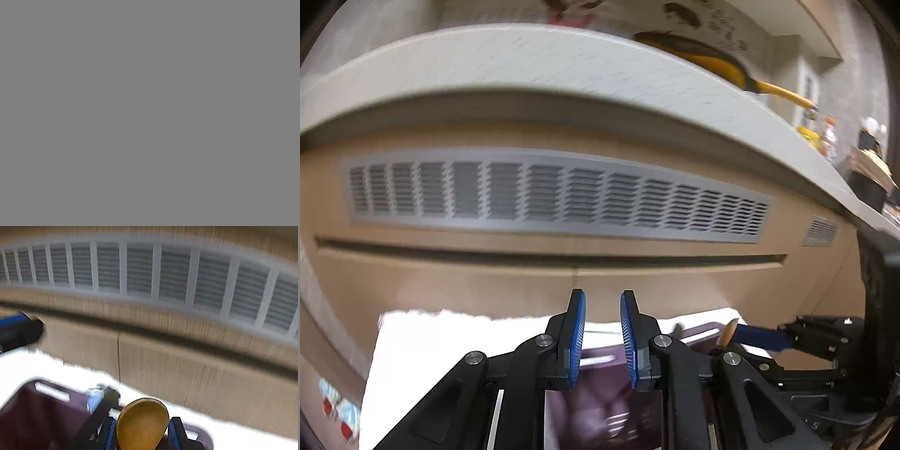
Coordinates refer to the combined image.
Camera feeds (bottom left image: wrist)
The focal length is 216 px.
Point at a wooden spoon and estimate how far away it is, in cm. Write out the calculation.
Position in the image: (141, 430)
Endpoints: (116, 421), (157, 445)
Apparent size = sqrt((157 - 116)^2 + (445 - 421)^2) = 48 px
True size ≈ 2.8 cm
Depth = focal length * true size / apparent size = 216 * 2.8 / 48 = 12.6 cm
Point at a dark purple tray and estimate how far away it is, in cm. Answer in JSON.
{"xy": [31, 430], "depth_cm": 20.3}
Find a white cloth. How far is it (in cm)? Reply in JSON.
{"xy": [248, 444], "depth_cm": 25.3}
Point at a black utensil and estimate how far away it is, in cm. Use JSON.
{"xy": [101, 406], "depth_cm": 15.5}
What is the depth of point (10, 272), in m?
0.282
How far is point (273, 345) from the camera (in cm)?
19.5
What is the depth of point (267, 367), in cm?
22.4
